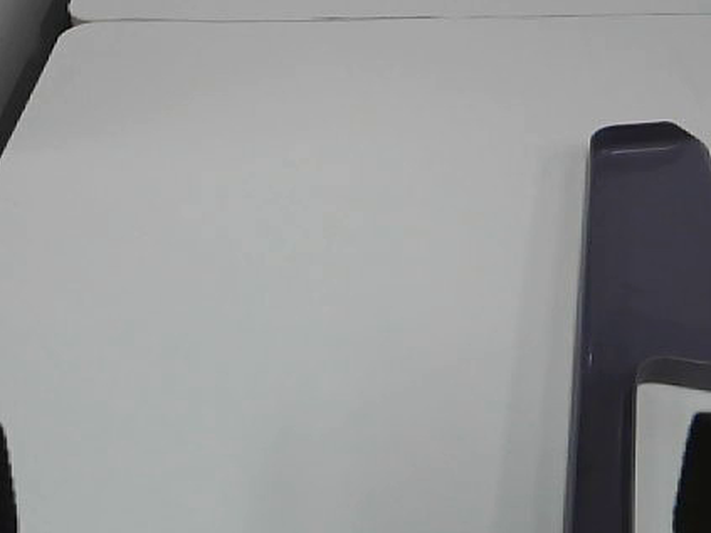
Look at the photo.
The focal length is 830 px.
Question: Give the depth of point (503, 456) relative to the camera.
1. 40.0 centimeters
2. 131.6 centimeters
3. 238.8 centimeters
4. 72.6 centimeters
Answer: 1

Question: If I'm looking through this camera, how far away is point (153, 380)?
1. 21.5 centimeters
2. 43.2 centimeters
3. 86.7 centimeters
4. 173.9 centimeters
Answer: 2

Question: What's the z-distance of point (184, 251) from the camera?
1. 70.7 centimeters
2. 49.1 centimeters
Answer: 2

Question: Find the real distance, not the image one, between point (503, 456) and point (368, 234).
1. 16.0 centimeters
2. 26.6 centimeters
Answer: 1

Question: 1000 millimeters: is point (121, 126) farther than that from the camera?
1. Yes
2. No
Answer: 2

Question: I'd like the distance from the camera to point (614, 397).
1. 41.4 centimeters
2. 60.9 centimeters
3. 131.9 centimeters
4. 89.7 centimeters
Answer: 1

